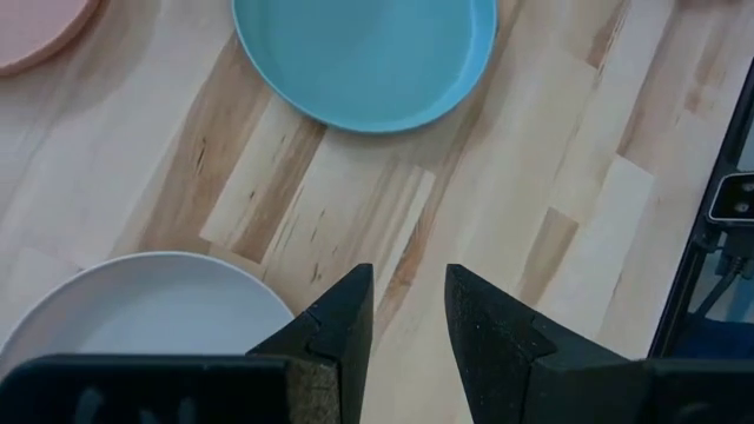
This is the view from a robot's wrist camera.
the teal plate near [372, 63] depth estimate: 282 mm
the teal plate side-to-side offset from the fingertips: 16 mm to the left
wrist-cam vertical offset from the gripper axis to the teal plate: 65 mm up
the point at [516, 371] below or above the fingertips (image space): below
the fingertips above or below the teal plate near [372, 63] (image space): below
